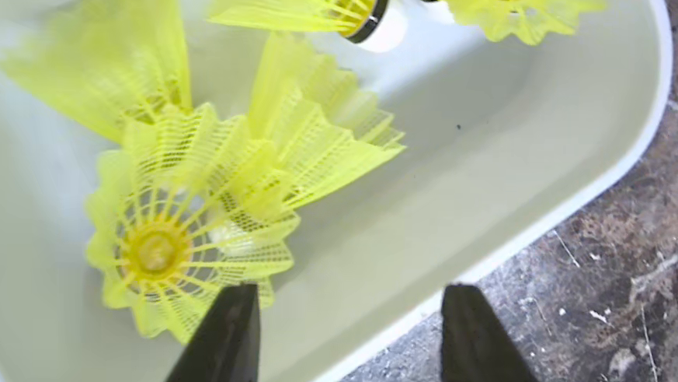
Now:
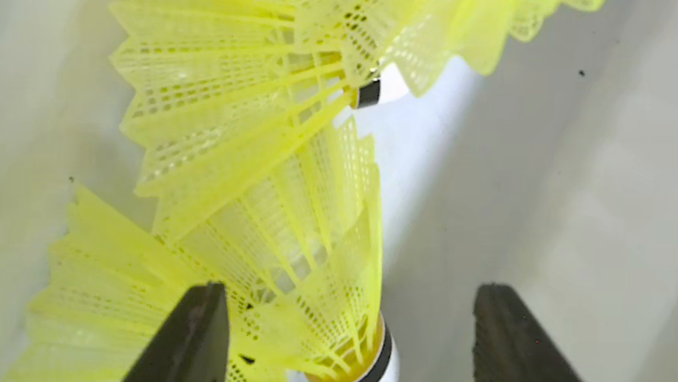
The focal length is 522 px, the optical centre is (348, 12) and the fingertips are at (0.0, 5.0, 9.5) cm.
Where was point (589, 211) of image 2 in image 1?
[420, 204]
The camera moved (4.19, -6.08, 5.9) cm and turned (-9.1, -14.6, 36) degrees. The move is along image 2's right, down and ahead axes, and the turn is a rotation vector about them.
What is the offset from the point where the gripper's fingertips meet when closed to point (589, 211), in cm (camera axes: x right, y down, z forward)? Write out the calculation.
In image 1: (420, 204)
Lens distortion: small
With the camera's turn undone = (420, 204) rotated by (9.1, 14.6, -36) degrees = (633, 8)
Shift in y = 8 - 211 = -203 px
Pixels from centre = 8 - 12 = -4 px
Depth = (focal length · move down - pixels from centre · move ahead) / shift = (522 · (-6.08) - (-4) · 5.9) / (-203) = (-3173.76 - (-23.6)) / (-203) = -3150.16 / (-203) = 15.5 cm
Right of the camera ≈ 7.2 cm
Down from the camera ≈ 5.5 cm
Offset = (right, down, depth) - fingertips = (7.2, 5.5, 15.5) - (0.0, 5.0, 9.5) = (7.2, 0.5, 6.0) cm
Between the fingers? no
